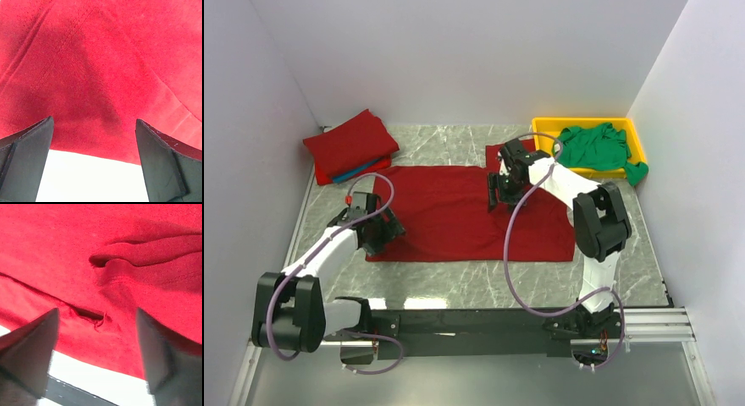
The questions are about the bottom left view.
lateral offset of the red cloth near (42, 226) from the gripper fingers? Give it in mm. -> My estimate is 53 millimeters left.
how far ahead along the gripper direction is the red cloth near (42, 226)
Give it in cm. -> About 7.6 centimeters, forward only.
